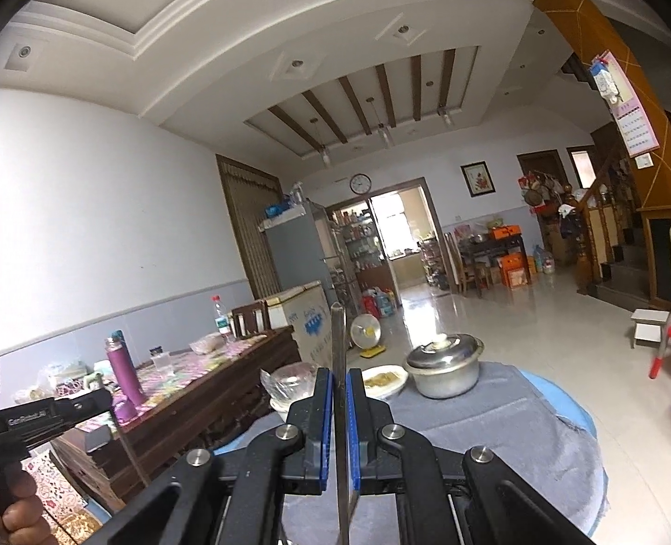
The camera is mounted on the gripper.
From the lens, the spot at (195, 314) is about 2.02 m away.
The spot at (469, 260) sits 4.20 m from the camera.
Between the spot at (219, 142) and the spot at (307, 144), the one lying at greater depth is the spot at (307, 144).
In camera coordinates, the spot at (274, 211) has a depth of 3.33 m.
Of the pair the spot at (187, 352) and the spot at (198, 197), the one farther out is the spot at (198, 197).
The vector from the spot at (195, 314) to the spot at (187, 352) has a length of 0.78 m.
